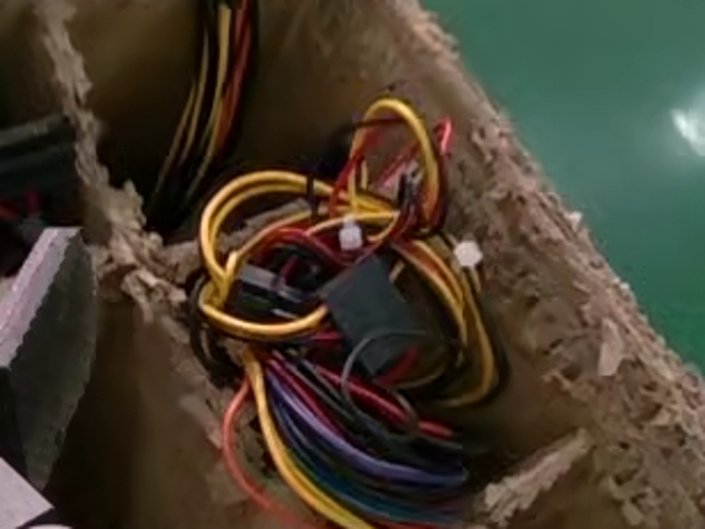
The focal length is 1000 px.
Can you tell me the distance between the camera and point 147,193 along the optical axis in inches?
13.87

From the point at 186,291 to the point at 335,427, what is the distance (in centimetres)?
5.1

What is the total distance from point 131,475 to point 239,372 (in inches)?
1.79

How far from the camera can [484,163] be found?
27.5cm

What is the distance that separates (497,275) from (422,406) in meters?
0.043

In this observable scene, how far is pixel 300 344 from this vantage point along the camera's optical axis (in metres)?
0.257

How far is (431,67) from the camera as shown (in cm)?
28.5

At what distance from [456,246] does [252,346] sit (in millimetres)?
66

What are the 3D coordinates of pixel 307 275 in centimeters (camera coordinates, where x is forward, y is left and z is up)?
(27.2, 1.2, -0.3)

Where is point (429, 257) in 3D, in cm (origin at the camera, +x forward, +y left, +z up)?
(27.7, -2.1, 0.2)

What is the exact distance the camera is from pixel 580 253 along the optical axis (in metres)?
0.261

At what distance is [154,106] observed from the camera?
322 millimetres

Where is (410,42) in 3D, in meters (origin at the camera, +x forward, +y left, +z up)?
(0.288, -0.017, 0.065)

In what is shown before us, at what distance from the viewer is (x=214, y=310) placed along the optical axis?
254mm

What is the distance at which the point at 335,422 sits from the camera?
253 mm

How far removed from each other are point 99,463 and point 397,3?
0.158 m

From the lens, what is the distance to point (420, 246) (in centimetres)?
27.8
